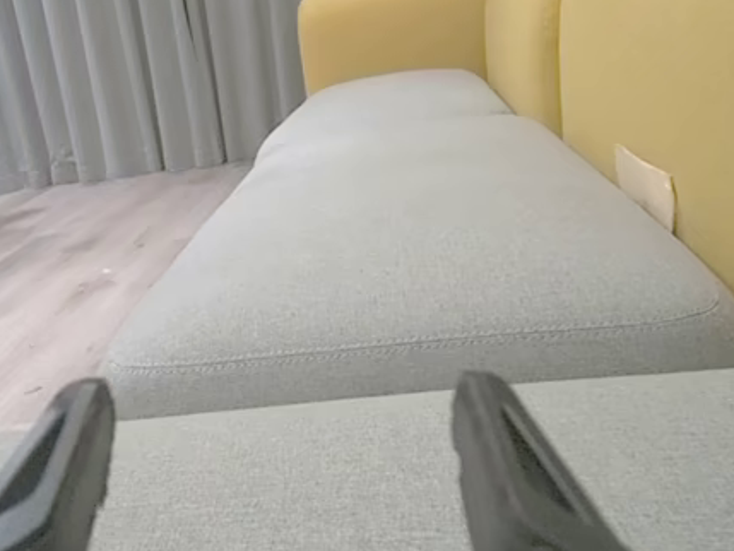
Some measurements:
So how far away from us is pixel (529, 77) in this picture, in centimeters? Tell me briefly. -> Close to 180 centimeters.
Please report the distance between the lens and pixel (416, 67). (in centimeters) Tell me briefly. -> Looks like 289 centimeters.
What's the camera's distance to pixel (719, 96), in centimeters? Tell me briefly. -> About 81 centimeters from the camera.
